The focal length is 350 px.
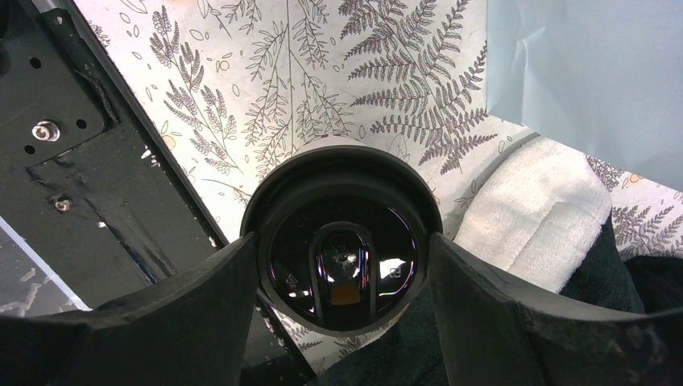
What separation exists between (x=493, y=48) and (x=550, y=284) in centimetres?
15.9

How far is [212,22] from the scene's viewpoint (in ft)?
0.708

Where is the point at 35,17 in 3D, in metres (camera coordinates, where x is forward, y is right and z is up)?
(0.203, -0.181, 0.105)

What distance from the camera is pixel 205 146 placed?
0.244 metres

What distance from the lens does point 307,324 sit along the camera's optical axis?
149 mm

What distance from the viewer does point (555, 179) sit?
0.248 m

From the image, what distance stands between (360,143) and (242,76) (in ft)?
0.299

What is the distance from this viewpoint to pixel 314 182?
13.4 centimetres

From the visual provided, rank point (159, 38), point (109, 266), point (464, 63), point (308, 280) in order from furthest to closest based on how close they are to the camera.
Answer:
point (109, 266)
point (464, 63)
point (159, 38)
point (308, 280)

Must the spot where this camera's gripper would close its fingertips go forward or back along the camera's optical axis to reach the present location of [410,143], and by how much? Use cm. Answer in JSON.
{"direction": "forward", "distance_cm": 10.5}

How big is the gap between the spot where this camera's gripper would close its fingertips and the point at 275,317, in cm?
19.1

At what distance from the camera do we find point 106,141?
9.28 inches

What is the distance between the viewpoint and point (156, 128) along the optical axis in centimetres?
23.7

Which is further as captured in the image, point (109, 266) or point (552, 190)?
point (109, 266)

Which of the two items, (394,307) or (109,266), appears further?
(109,266)

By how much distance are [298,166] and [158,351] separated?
84 millimetres

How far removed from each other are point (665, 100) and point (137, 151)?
0.926ft

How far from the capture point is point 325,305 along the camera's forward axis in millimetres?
147

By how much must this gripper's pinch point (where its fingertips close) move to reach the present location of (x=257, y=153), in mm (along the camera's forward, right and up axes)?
(99, -62, 50)

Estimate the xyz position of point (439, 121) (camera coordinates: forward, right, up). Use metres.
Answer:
(0.250, 0.068, 0.054)

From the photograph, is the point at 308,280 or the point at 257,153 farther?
the point at 257,153

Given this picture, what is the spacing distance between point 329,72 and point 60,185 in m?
0.205

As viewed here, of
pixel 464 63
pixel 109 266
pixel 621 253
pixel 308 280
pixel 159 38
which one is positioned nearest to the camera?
pixel 308 280

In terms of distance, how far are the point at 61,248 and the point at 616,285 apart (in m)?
0.388

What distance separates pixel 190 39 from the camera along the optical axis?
0.219 metres

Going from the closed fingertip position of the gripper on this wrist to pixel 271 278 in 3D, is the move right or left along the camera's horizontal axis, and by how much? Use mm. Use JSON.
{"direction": "left", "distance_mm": 30}

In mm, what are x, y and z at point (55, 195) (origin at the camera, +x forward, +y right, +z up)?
(245, -206, 1)
